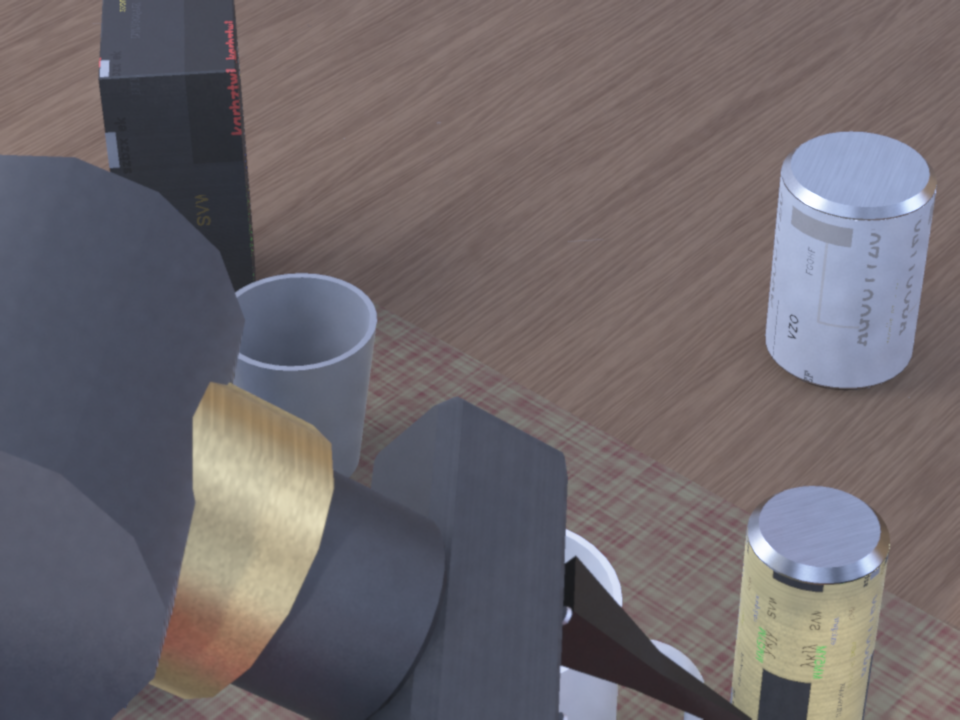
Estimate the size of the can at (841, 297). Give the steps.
Real size ≈ 12.7 cm
Edges: (829, 388), (865, 133)
Apparent size = √((865 − 829)² + (388 − 133)²) = 258 px
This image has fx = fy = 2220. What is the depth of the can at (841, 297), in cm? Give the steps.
Distance from the camera = focal length × real size ÷ apparent size = 2220 × 12.7 ÷ 258 = 109.3 cm
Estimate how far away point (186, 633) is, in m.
0.527
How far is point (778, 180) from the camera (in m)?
1.257
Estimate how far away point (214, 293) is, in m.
0.554
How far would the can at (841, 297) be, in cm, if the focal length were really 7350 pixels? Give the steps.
Distance from the camera = focal length × real size ÷ apparent size = 7350 × 12.7 ÷ 258 = 361.8 cm
